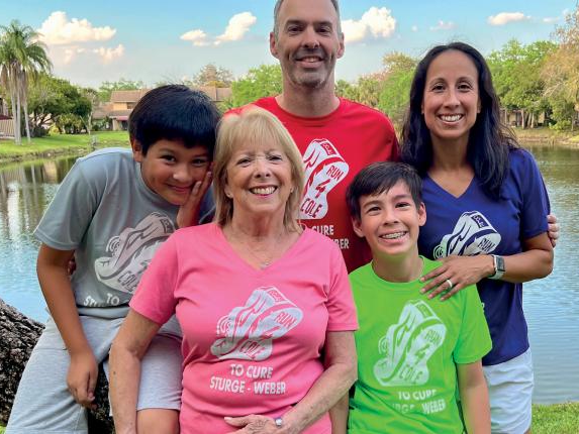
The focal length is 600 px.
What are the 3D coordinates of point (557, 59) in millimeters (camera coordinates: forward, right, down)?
(49288, 22169, -13093)

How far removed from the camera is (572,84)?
46.4 meters

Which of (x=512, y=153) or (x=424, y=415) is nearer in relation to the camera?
(x=424, y=415)

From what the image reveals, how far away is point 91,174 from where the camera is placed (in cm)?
242

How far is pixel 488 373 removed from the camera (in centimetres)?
271

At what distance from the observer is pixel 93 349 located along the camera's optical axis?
2.48 meters

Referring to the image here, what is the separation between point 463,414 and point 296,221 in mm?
1066

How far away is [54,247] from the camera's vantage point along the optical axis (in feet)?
7.94

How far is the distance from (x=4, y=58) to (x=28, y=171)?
72.5 ft

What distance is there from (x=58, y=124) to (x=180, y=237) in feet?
233

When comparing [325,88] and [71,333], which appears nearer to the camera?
[71,333]

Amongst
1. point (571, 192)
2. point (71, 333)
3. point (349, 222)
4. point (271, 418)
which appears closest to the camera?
point (271, 418)

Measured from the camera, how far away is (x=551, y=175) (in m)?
25.2

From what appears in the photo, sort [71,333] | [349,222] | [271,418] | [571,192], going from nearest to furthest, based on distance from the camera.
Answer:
1. [271,418]
2. [71,333]
3. [349,222]
4. [571,192]

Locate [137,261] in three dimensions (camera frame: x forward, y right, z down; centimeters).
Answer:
(252, -63, 19)

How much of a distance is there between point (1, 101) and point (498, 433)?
7188 centimetres

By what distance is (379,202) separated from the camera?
2578 millimetres

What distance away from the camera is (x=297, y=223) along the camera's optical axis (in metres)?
2.38

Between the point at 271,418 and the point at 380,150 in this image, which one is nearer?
the point at 271,418

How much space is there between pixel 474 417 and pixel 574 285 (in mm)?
8984

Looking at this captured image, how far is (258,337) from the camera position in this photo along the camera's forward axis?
206 cm

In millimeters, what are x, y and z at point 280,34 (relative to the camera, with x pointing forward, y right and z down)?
(3165, -48, -962)

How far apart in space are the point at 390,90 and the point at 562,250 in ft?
154
